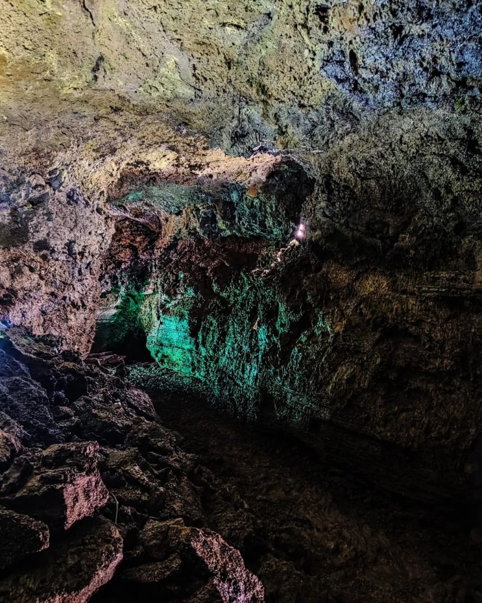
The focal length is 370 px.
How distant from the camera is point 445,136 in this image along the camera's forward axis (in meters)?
2.41

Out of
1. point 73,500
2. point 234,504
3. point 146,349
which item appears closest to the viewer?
point 73,500

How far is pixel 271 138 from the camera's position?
2.71 metres

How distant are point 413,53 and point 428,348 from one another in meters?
1.97

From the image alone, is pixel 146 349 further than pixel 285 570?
Yes

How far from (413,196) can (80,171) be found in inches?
106

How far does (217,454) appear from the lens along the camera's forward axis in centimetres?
361

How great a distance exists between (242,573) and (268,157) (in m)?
3.03

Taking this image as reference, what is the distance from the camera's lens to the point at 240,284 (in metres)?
4.29

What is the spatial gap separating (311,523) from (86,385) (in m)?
2.31

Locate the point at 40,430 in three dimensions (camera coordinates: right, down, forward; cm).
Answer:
(-141, 91, 262)

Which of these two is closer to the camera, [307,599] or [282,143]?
[307,599]

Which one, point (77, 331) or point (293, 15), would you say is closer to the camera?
point (293, 15)

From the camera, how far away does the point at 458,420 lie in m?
2.70

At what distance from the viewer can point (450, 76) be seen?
2.00 meters

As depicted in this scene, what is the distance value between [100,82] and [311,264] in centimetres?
233

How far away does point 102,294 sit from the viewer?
17.3ft

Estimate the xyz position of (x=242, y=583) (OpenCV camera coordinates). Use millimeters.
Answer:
(10, 1630, 2150)

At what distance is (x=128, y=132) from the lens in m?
2.71

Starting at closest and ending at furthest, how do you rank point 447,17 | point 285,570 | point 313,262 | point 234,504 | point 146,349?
point 447,17 < point 285,570 < point 234,504 < point 313,262 < point 146,349

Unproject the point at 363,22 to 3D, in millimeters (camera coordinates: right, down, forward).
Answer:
(574, -1307, 1746)

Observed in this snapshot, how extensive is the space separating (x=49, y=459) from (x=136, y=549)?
0.75 metres

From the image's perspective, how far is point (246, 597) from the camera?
212 cm
